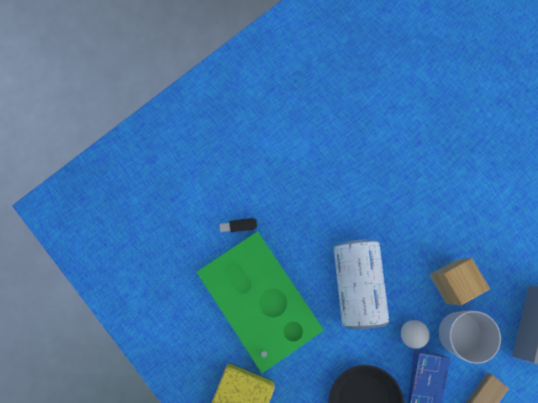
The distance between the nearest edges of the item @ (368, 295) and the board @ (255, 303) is 2.9 cm.
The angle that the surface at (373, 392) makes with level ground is 0°.
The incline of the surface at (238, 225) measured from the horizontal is 1°.
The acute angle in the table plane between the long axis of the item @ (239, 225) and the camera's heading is 82°.
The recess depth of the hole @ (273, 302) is 0.7 cm.
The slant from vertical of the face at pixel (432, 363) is 76°.
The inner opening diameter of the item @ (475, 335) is 6.7 cm.
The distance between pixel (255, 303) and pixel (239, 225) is 11.8 cm.
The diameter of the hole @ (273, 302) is 4.1 cm.
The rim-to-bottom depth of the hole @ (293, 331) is 1.0 cm.
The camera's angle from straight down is 10°.
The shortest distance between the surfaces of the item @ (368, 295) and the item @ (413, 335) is 2.6 cm.
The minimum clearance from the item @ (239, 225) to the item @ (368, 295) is 11.8 cm.
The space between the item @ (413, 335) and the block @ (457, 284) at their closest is 4.9 cm.
